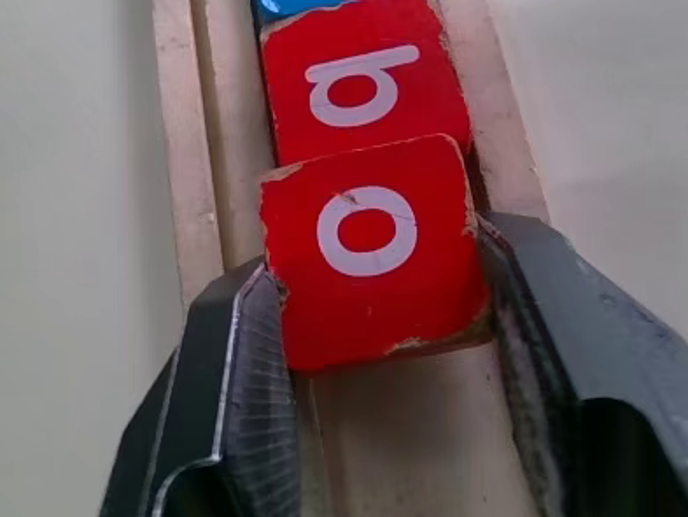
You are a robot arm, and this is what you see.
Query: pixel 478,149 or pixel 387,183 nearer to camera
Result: It's pixel 387,183.
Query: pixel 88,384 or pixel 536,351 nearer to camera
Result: It's pixel 536,351.
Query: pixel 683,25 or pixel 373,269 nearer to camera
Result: It's pixel 373,269.
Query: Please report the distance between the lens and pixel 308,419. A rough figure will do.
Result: The depth is 0.11 m.
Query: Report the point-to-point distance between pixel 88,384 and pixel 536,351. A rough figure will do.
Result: Around 0.07 m, point to point.
